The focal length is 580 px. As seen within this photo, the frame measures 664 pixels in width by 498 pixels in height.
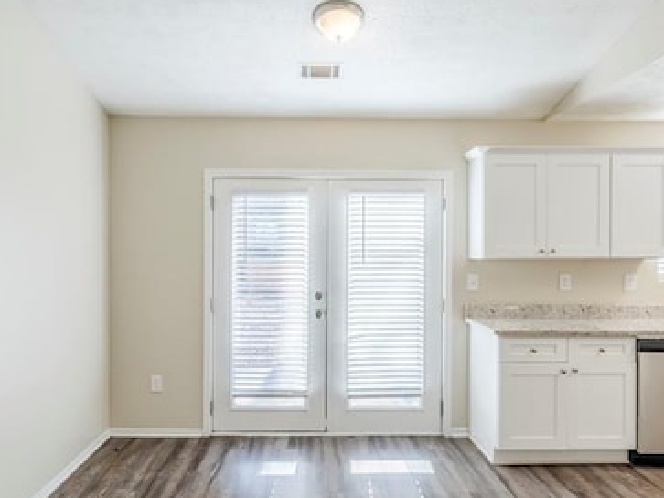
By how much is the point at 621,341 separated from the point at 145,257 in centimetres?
341

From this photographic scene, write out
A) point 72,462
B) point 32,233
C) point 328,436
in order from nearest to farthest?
point 32,233, point 72,462, point 328,436

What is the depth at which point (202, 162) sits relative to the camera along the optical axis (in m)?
4.38

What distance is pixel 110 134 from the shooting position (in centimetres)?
436

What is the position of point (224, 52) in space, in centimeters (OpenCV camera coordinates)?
(-65, -118, 345)

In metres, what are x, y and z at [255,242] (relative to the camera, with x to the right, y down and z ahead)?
(-0.59, -0.05, 4.37)

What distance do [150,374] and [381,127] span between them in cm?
259

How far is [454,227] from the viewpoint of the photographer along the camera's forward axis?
4.45 metres

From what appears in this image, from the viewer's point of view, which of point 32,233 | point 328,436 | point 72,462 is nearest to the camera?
point 32,233

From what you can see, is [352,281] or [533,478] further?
[352,281]

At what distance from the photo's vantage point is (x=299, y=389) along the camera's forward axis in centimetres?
438

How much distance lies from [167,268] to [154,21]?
74.6 inches

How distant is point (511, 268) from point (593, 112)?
125 cm

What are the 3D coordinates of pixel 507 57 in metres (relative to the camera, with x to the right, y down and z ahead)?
(1.06, -1.16, 3.54)

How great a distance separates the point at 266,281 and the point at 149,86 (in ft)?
5.27

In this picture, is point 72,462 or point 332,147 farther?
point 332,147

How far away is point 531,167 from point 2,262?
3.37m

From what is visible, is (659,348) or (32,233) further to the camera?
(659,348)

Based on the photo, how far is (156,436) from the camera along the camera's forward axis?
14.2ft

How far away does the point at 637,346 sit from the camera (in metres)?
3.85

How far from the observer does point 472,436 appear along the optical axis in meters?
4.34

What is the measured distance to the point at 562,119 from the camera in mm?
4408

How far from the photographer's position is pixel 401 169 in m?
4.44
